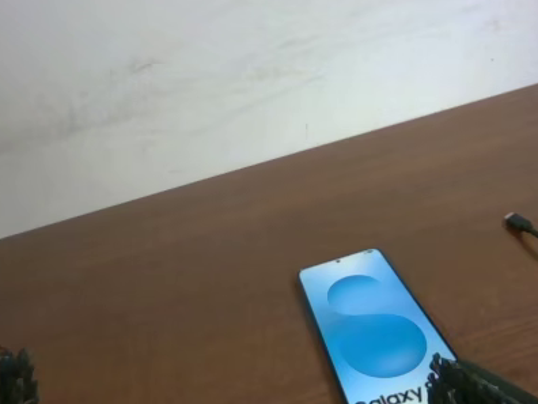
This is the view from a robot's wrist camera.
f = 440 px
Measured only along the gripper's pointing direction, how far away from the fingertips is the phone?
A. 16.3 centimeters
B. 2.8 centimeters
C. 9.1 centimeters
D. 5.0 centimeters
A

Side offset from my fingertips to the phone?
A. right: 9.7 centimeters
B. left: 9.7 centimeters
A

